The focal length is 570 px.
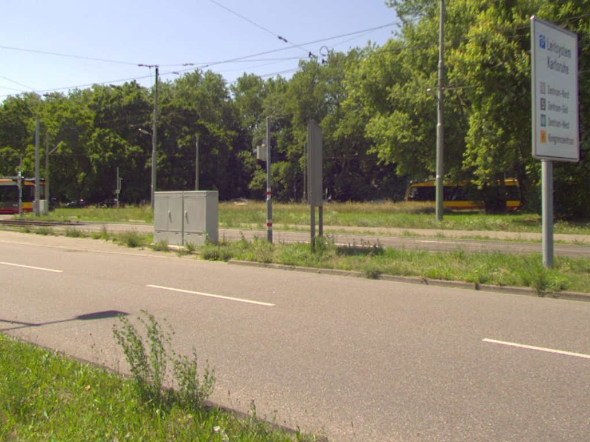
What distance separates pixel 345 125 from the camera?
260 feet

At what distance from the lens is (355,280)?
11.0 m

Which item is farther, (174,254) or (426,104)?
(426,104)

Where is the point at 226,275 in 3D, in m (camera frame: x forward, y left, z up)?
(11.49, 1.38, -1.06)

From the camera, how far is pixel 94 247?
62.8 feet

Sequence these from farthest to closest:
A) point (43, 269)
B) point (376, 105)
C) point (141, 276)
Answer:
point (376, 105)
point (43, 269)
point (141, 276)

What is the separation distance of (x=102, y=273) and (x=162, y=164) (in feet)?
190

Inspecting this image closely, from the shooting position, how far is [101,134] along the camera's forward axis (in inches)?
2758

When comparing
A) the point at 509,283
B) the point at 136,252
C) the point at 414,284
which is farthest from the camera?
the point at 136,252

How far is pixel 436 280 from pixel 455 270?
584 millimetres

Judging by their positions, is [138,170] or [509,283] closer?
[509,283]

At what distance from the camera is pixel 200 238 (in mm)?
16683

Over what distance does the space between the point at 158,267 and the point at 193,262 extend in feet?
4.61

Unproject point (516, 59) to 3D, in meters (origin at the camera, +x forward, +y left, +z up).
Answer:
(23.93, -9.21, 6.56)

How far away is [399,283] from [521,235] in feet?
34.7

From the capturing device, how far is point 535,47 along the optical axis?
32.2 ft

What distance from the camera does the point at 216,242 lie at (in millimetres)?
16826

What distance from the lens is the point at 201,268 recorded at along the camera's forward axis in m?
13.0

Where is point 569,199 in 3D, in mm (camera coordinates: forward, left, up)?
(26855, -12579, 972)

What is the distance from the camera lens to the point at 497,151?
25181 mm

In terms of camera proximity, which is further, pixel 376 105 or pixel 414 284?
pixel 376 105

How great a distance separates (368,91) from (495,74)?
1750 cm

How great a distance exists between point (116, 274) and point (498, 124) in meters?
19.3
